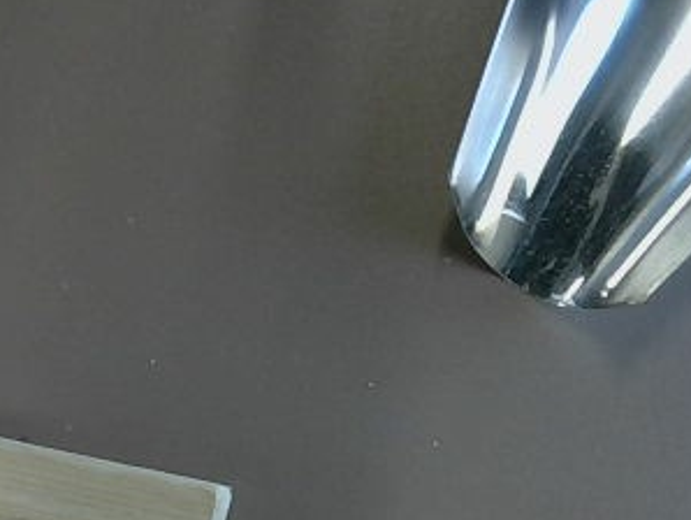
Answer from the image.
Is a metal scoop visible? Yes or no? yes
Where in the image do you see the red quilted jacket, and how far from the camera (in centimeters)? not in this picture
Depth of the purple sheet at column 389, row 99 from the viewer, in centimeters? not in frame
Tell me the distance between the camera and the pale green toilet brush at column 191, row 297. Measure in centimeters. not visible
